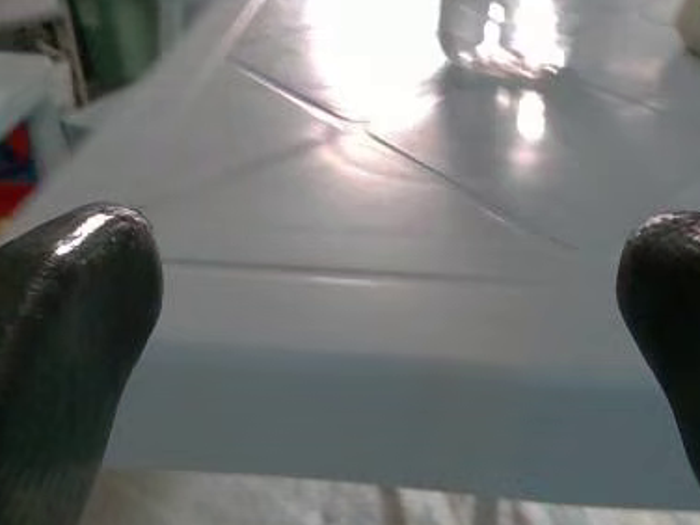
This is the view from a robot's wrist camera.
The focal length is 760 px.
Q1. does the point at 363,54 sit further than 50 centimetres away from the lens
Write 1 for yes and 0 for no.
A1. 0

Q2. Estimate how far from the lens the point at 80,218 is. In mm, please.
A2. ~87 millimetres

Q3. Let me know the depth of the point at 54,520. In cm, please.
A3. ~7.4 centimetres

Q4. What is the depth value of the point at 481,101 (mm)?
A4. ~313 millimetres

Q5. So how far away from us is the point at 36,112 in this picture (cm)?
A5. ~115.7 centimetres

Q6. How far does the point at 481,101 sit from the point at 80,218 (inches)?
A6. ~9.8 inches

